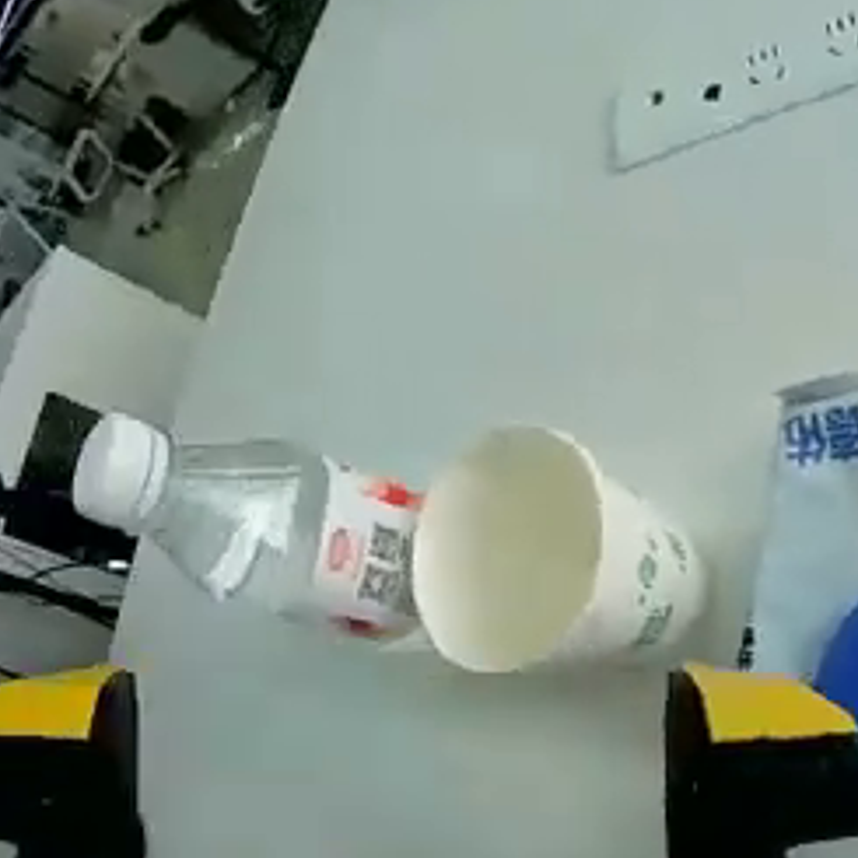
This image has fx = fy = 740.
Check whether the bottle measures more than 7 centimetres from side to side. nope
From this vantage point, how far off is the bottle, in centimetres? 22 centimetres
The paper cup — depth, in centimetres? 20 centimetres
